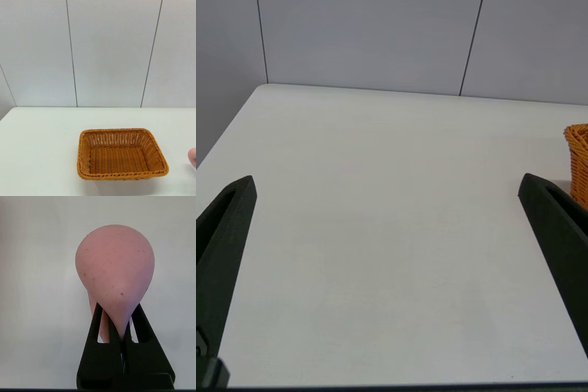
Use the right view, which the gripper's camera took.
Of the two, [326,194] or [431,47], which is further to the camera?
[431,47]

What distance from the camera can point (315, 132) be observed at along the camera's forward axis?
0.537 metres

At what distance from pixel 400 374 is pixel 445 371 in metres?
0.037

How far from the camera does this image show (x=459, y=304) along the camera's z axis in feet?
1.103

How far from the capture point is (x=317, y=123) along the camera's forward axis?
1.834 feet

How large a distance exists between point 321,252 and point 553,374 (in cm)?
23.3

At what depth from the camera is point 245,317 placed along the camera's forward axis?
293 mm

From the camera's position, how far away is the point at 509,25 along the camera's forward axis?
0.625 metres

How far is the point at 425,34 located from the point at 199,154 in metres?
0.541

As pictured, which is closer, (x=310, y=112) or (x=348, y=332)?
(x=348, y=332)

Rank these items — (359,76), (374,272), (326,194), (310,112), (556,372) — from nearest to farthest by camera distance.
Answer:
(556,372) → (374,272) → (326,194) → (310,112) → (359,76)

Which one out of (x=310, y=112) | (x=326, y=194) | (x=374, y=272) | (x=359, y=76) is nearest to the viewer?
(x=374, y=272)

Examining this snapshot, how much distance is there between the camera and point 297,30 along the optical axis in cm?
60.1

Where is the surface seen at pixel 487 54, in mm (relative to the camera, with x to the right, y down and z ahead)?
(172, -258, 656)

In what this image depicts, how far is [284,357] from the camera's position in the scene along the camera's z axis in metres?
0.271

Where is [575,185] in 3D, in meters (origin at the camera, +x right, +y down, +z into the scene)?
(0.231, -0.014, 0.460)

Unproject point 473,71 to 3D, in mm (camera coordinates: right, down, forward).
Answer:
(151, -234, 675)

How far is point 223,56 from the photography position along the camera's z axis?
621mm

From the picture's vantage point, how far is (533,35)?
2.095 feet

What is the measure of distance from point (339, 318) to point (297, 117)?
1.209ft

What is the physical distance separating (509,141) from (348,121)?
10.56 inches

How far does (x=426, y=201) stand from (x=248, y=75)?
0.441 m

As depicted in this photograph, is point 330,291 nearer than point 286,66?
Yes
